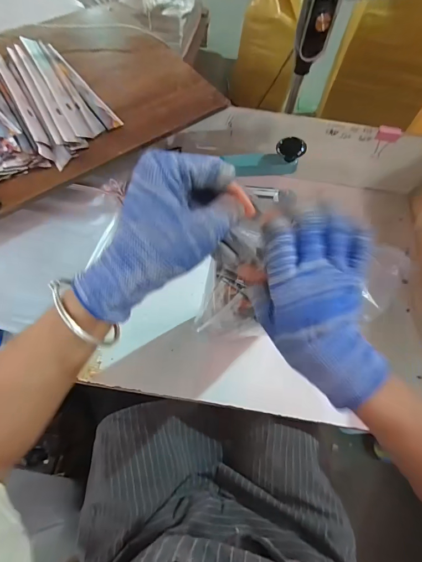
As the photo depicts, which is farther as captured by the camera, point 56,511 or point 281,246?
point 56,511

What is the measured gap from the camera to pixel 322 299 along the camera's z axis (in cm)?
22.7

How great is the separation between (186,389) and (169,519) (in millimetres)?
176

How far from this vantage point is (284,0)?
125.8 cm

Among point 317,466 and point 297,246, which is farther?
point 317,466

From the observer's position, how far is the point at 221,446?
0.556 m

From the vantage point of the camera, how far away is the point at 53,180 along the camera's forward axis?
49.7 centimetres

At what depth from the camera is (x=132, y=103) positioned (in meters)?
0.579

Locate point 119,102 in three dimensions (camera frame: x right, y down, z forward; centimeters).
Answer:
(-16.5, -32.4, 57.7)

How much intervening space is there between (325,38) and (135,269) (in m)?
0.801

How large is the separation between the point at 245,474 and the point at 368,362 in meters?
0.373

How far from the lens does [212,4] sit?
1756 mm

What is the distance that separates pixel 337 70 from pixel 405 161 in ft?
2.731

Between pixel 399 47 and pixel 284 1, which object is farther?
pixel 284 1

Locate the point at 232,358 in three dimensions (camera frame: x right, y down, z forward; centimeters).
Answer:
(3.6, 12.9, 52.7)

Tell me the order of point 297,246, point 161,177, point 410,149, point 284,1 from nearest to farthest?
point 161,177, point 297,246, point 410,149, point 284,1

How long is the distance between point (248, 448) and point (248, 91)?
151.2 centimetres

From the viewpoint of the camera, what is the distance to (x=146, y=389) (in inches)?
20.05

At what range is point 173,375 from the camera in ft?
1.711

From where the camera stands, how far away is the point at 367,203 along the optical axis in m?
0.700

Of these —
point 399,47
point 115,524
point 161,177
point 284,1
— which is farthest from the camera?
point 284,1

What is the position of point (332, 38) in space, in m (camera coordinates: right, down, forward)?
(0.556, -1.116, 1.465)

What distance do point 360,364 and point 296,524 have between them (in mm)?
343
